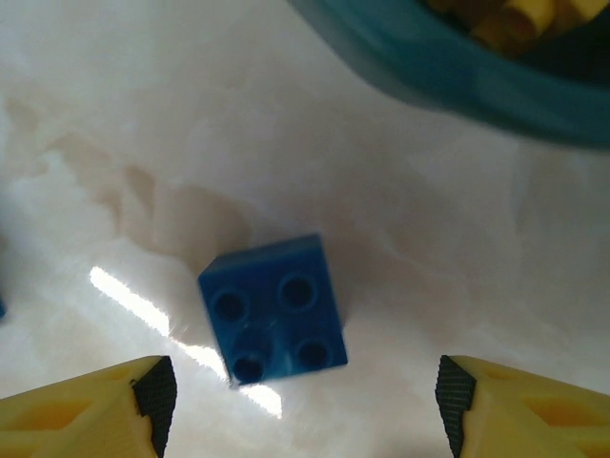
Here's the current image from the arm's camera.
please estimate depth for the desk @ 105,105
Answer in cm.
Approximately 10.1 centimetres.
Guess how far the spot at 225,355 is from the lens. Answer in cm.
Approximately 9.2 centimetres.
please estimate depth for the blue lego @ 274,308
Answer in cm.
Approximately 9.0 centimetres.
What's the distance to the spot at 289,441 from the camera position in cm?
Approximately 12.1 centimetres.
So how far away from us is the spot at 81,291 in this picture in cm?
Approximately 11.2 centimetres.
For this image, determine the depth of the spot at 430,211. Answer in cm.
Approximately 10.6 centimetres.
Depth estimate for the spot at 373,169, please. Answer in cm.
Approximately 10.4 centimetres.
